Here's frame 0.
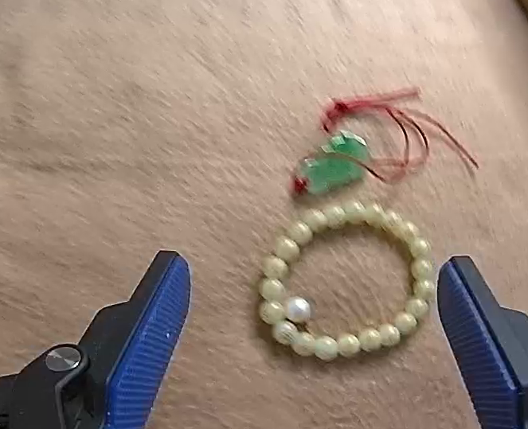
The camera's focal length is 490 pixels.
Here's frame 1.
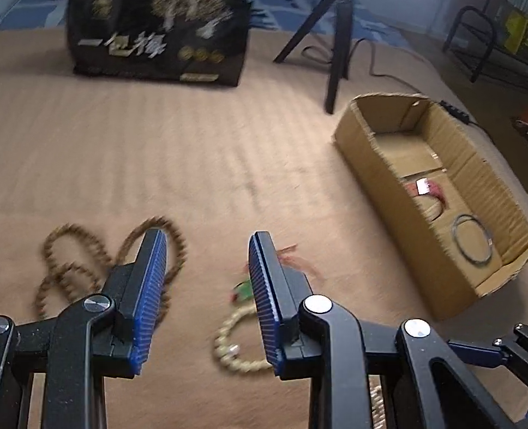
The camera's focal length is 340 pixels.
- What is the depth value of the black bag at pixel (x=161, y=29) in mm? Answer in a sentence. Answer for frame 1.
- Along the camera's viewing axis, the black bag at pixel (x=161, y=29) is 347 millimetres out.
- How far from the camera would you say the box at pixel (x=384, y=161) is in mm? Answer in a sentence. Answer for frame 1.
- The box at pixel (x=384, y=161) lies at roughly 310 millimetres from the camera.
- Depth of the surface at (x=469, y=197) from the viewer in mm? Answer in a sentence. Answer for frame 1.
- The distance between the lens and the surface at (x=469, y=197) is 391 millimetres.
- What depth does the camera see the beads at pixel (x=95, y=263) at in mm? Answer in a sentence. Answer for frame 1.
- As far as I can tell, the beads at pixel (x=95, y=263) are 242 millimetres from the camera.
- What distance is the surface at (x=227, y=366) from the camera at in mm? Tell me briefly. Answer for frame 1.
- The camera depth at the surface at (x=227, y=366) is 229 millimetres.
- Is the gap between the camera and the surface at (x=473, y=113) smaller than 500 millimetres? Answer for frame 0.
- Yes
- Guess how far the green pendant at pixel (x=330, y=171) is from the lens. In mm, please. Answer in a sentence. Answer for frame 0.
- The z-distance from the camera to the green pendant at pixel (x=330, y=171) is 177 millimetres.
